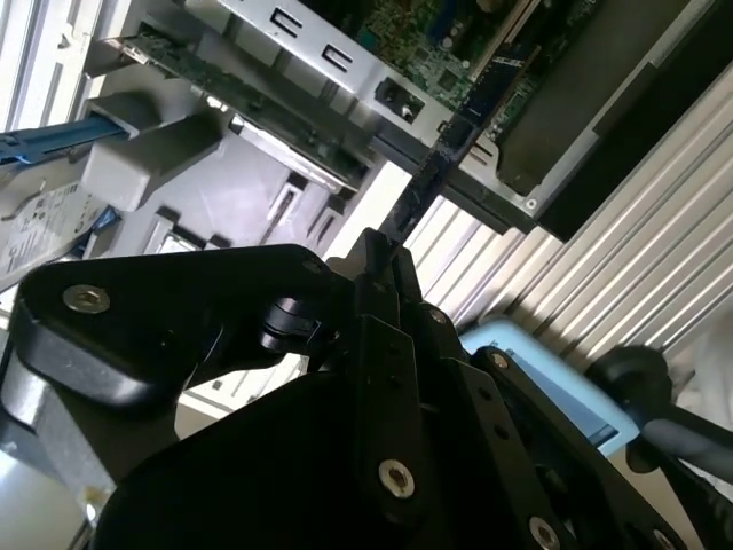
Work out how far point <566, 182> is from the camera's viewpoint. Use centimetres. 19.8 centimetres
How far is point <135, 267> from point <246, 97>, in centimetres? 23.8 centimetres
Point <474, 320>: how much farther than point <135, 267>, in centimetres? 34.6 centimetres
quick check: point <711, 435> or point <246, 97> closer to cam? point <246, 97>
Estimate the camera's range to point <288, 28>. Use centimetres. 16.8 centimetres
